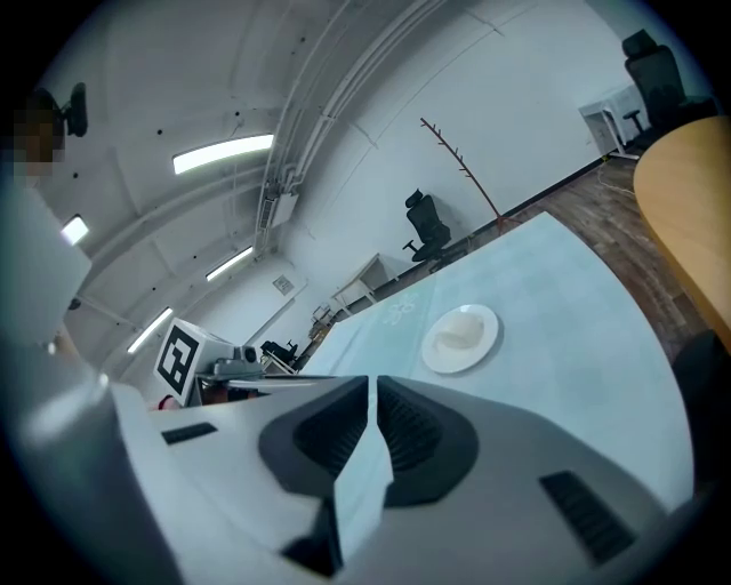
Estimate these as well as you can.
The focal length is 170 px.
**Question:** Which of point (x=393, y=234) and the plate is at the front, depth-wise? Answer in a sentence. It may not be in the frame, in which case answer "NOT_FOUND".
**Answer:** Between point (x=393, y=234) and the plate, the one more in the foreground is the plate.

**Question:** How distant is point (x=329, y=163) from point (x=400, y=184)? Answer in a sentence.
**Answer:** The actual distance between point (x=400, y=184) and point (x=329, y=163) is close to 1.32 m.

